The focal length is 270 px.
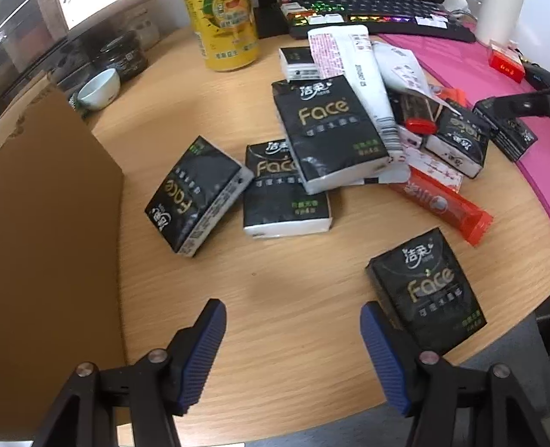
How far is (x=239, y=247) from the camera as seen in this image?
0.154 m

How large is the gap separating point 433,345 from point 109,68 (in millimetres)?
426

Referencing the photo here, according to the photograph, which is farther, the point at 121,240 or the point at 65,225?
the point at 121,240

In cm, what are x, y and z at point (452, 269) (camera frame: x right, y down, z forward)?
(9.1, 2.3, 11.3)

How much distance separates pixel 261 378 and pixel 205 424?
0.045 meters

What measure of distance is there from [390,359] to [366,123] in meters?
0.117

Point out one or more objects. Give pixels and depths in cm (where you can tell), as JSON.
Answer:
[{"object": "yellow can", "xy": [220, 7]}, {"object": "pack", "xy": [508, 127], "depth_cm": 14.5}, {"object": "open cardboard box", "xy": [36, 243]}, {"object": "red wrapper", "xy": [440, 204], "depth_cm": 14.2}]

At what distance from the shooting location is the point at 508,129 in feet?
0.473

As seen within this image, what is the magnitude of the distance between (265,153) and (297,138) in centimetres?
3.1

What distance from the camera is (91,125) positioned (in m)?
0.256

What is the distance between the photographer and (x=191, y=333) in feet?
0.278

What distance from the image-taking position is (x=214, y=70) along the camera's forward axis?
250mm

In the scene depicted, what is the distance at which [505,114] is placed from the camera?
0.152 metres

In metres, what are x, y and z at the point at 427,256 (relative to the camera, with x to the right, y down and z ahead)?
(0.078, 0.016, 0.118)

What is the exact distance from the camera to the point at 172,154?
0.199 meters

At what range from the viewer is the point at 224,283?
145 millimetres

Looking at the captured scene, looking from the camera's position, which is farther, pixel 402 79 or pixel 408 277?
pixel 402 79

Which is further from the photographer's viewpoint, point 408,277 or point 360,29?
point 360,29
